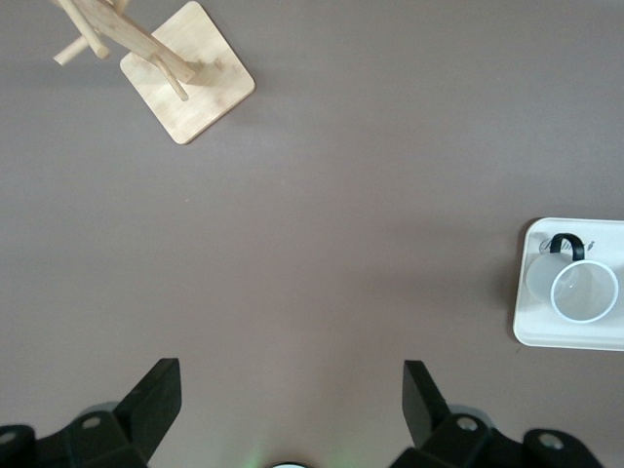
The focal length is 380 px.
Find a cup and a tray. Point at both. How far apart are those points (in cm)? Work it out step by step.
Cup: at (579, 287), depth ≈ 60.4 cm
Tray: at (538, 326), depth ≈ 63.7 cm
Gap across the image ≈ 8.5 cm
Depth gap = 63.7 − 60.4 = 3.3 cm
Total distance = √(gap across the image² + depth gap²) = √(8.5² + 3.3²) = 9.1 cm
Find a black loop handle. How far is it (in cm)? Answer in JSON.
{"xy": [556, 244], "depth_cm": 60.1}
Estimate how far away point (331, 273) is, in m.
0.645
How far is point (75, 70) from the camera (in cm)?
60.9
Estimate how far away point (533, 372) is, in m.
0.658
